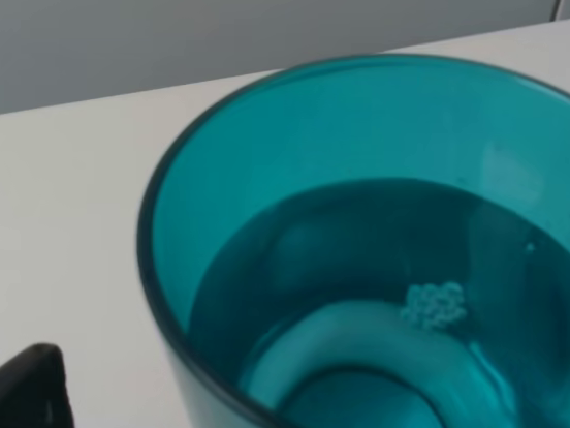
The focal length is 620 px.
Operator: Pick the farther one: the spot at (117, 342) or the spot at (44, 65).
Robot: the spot at (44, 65)
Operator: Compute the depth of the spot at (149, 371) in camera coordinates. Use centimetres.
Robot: 17.6 cm
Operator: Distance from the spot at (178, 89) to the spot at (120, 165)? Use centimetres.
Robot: 5.2 cm
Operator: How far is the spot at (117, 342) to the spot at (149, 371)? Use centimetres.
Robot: 1.5 cm
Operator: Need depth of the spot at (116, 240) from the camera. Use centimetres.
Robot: 21.2 cm
